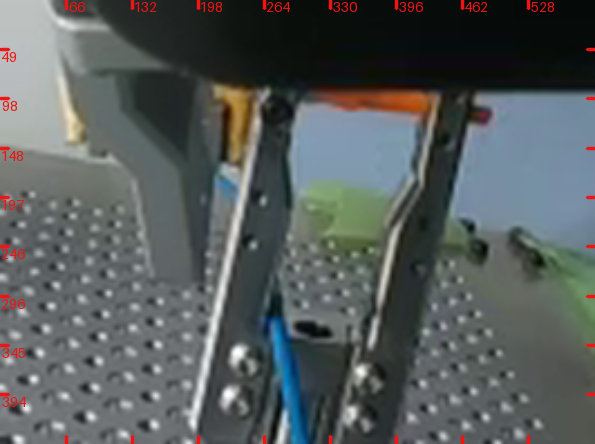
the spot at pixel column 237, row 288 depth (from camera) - 0.192 m
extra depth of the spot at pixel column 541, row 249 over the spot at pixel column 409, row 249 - 0.476 m
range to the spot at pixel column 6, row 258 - 0.522 m
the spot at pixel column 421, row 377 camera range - 0.493 m
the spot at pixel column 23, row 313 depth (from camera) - 0.478 m
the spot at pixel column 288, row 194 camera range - 0.189 m
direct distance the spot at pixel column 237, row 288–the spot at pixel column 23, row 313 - 0.301 m
